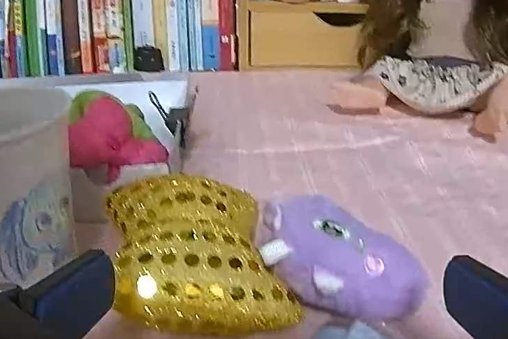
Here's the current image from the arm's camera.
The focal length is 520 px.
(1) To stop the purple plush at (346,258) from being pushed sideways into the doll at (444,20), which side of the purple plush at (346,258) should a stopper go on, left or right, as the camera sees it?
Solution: right
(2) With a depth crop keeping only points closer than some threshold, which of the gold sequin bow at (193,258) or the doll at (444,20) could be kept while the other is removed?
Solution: the gold sequin bow
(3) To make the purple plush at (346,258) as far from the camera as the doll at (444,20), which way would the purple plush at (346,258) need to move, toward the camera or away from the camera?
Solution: away from the camera
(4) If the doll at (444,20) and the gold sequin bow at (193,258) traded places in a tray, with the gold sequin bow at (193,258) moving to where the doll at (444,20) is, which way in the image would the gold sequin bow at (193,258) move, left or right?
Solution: right
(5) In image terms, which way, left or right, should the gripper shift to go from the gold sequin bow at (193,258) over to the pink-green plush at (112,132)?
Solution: left
